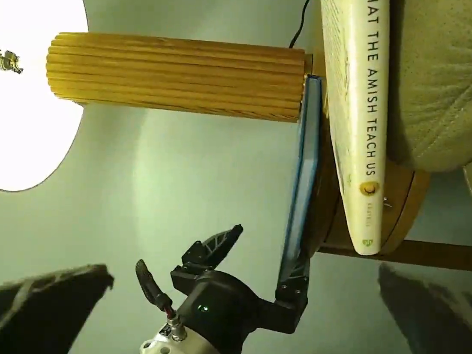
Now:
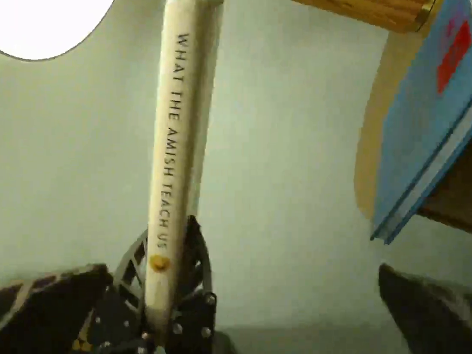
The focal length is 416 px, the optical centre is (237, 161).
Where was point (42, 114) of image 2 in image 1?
[28, 231]
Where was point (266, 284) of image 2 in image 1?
hidden
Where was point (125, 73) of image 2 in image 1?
[95, 186]
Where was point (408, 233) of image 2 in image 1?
[353, 273]
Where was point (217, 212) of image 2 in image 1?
hidden
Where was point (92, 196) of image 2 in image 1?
hidden
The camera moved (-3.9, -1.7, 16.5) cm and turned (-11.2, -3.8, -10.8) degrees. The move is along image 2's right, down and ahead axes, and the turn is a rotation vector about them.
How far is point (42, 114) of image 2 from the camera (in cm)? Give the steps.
Match in image 1: (28, 231)
Lens distortion: too large to triangulate
Depth by eye ≈ 85.1 cm
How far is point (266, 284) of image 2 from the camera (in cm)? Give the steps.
Match in image 1: hidden, so can't triangulate
Depth by eye ≈ 78.5 cm
